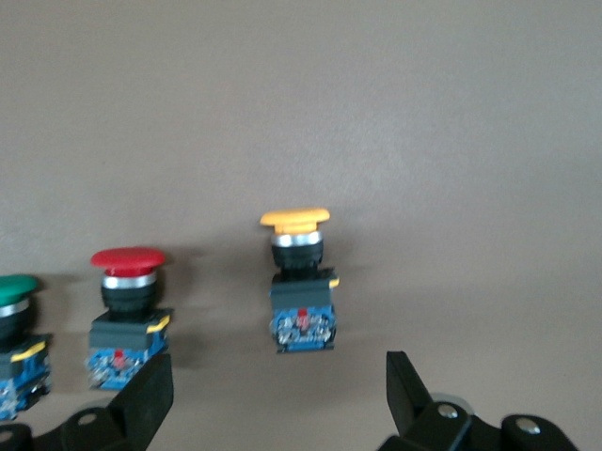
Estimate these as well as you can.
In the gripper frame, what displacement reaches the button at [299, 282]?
right by 0.9 centimeters, up by 2.4 centimeters, forward by 4.3 centimeters
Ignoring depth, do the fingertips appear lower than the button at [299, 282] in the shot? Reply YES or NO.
YES
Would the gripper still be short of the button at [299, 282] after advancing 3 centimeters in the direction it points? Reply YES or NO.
YES
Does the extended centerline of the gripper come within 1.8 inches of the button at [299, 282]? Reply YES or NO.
YES
